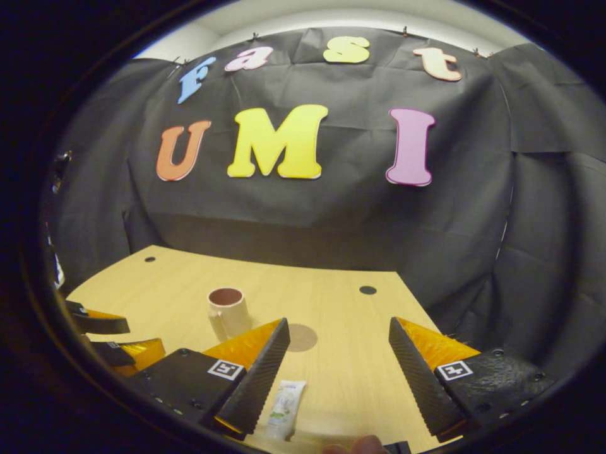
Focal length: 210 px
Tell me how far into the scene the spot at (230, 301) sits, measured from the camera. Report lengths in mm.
approx. 381 mm
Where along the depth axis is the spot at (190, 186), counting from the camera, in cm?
approx. 68.6 cm
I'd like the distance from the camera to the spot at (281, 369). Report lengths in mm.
approx. 275 mm
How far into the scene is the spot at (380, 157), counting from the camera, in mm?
approx. 587 mm
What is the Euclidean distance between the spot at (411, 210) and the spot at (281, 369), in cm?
approx. 62.4 cm
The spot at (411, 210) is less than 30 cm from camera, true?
nope
